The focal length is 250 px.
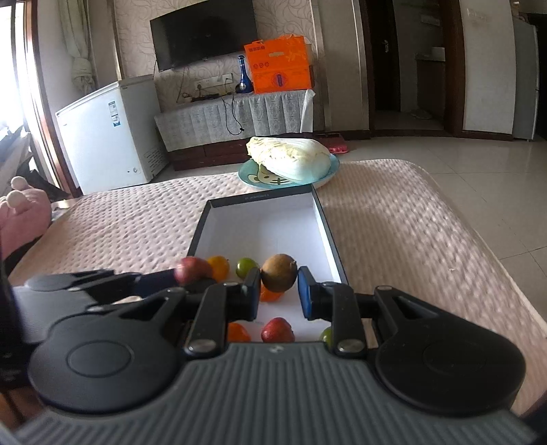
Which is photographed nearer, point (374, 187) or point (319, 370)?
point (319, 370)

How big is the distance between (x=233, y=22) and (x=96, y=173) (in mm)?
1701

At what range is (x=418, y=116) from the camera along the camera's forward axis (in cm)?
260.8

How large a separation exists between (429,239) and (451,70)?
2.485 metres

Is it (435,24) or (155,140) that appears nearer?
(155,140)

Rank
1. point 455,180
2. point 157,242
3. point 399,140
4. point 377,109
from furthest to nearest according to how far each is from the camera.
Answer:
point 377,109, point 399,140, point 455,180, point 157,242

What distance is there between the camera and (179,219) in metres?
0.451

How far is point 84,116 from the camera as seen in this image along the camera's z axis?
1489 mm

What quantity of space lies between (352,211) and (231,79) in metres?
1.979

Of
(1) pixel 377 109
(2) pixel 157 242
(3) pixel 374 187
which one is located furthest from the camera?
(1) pixel 377 109

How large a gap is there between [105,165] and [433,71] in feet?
11.675

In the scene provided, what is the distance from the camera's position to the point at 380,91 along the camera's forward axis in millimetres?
2836

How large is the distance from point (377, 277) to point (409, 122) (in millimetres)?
2756

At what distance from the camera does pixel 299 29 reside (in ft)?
5.506

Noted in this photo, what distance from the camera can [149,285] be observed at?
18.4 cm

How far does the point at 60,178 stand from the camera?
1773mm

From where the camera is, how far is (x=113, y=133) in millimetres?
1589

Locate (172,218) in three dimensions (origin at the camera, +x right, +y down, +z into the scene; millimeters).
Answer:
(-204, 16, 461)

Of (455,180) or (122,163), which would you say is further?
(122,163)

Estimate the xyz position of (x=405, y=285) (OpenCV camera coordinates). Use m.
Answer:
(0.146, 0.087, 0.255)

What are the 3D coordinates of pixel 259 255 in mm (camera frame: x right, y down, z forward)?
(-24, 61, 337)

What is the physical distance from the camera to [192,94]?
2031mm

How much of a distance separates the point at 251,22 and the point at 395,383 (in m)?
2.200
